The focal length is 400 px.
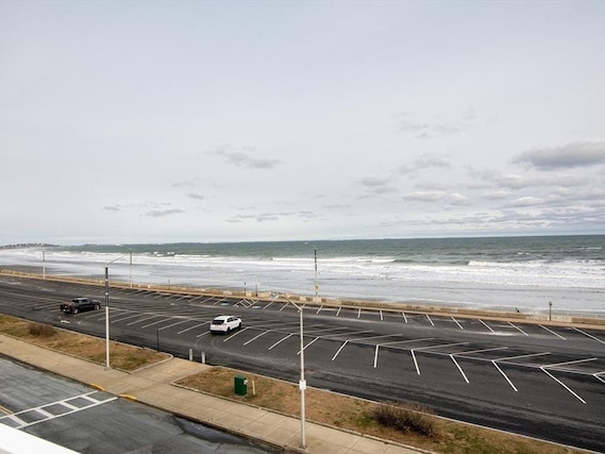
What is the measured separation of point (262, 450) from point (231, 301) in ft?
119

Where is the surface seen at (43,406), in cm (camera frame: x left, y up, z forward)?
(1300, -903, 1976)

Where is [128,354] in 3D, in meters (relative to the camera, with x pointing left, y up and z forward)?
(12.35, -9.06, 28.07)

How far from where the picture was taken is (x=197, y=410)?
19354mm

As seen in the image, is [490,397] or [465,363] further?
[465,363]

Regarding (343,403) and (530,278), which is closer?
(343,403)

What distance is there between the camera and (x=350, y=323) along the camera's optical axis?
3885 cm

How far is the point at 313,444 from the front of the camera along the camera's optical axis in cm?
1635

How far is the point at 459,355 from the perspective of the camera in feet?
93.7

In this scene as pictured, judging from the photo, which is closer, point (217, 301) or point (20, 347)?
point (20, 347)

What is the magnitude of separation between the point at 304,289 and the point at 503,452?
55.5 m

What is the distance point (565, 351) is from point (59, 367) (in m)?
35.2

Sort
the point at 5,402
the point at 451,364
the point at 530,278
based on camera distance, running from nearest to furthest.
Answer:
1. the point at 5,402
2. the point at 451,364
3. the point at 530,278

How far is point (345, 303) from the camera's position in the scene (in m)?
48.8

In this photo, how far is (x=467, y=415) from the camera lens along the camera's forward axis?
19.4 meters

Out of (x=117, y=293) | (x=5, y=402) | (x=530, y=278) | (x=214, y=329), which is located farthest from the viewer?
(x=530, y=278)

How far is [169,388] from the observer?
72.6ft

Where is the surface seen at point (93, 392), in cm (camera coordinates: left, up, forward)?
(1154, -916, 2178)

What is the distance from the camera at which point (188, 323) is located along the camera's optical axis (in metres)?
38.6

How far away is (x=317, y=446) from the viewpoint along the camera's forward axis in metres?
16.3

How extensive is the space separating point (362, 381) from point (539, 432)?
9018mm

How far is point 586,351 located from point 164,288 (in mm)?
54167

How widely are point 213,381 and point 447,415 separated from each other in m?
12.6
